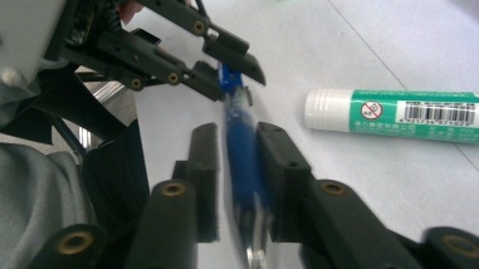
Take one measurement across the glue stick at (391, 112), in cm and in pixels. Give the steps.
Real size ≈ 2.3 cm
Opposite edges: (391, 134), (392, 90)
Size in the image = √((392 − 391)² + (134 − 90)²) = 44 px
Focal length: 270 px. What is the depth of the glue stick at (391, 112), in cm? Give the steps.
Depth = focal length × real size / size in the image = 270 × 2.3 / 44 = 14.1 cm
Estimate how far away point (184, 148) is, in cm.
23.3
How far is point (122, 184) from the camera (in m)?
0.383
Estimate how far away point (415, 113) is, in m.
0.135
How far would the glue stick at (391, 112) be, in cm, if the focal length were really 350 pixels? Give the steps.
Depth = focal length × real size / size in the image = 350 × 2.3 / 44 = 18.3 cm
